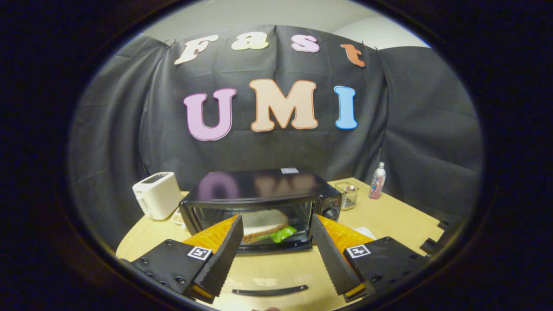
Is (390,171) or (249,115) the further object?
(390,171)

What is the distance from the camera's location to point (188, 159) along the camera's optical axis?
66.2 centimetres

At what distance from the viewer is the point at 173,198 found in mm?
427

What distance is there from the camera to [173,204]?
1.359ft

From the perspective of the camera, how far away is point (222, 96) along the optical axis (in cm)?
61.0

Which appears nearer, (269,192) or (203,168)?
(269,192)

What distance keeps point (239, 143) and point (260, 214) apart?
18.84 inches

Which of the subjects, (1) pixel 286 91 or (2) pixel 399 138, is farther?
(2) pixel 399 138

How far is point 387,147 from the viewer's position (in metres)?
0.882

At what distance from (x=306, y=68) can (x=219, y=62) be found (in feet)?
1.682

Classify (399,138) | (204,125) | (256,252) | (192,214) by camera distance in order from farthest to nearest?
(399,138), (204,125), (256,252), (192,214)

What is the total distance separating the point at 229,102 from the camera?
0.626m

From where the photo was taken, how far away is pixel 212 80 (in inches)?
22.97

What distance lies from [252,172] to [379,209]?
1.710 ft

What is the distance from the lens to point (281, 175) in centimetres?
37.5

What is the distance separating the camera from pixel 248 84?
61.9 centimetres

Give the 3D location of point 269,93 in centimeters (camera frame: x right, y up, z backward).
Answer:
(-5.2, 39.4, -64.3)

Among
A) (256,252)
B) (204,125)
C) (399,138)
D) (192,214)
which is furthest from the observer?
(399,138)

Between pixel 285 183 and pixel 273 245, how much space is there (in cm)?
17.6

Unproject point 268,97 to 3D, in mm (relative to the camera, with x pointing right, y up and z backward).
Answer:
(-54, 370, -649)

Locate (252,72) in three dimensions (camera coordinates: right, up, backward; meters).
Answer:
(-0.147, 0.545, -0.605)

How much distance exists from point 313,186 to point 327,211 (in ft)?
0.234

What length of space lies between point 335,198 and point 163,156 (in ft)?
2.892
